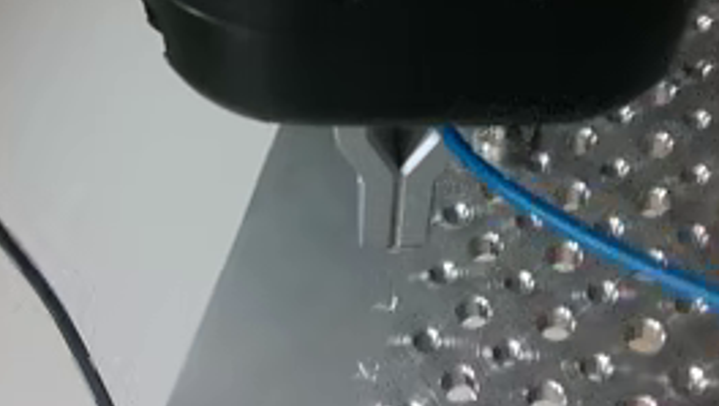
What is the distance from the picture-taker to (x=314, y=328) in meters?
0.22

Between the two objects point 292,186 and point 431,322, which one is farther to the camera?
point 292,186

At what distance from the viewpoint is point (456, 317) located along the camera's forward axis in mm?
211

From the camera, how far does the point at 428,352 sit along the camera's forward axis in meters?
0.21

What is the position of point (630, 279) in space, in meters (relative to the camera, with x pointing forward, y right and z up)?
(0.208, 0.067, -0.019)

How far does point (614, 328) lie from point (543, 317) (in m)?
0.02

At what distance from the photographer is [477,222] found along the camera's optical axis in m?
0.23

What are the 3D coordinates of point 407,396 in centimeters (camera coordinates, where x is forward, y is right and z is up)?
(20.0, 1.1, -4.6)

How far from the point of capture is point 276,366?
211 mm

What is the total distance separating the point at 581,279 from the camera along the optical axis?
0.21 meters

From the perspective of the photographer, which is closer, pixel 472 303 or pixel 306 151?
pixel 472 303

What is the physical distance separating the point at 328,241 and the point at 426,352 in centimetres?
4.5

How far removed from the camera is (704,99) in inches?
9.39

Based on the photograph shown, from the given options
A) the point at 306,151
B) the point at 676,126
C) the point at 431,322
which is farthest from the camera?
the point at 306,151

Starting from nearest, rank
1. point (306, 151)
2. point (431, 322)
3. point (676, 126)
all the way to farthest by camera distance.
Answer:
point (431, 322)
point (676, 126)
point (306, 151)

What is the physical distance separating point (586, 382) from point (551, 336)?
1.4cm

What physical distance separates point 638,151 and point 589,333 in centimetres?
5.9

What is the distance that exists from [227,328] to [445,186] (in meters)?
0.07

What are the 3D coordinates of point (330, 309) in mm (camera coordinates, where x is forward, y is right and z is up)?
(219, -8, -28)

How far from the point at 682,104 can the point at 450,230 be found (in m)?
0.08

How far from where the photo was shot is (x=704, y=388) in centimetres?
18.9

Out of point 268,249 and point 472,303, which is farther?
point 268,249

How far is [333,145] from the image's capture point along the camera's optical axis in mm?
254
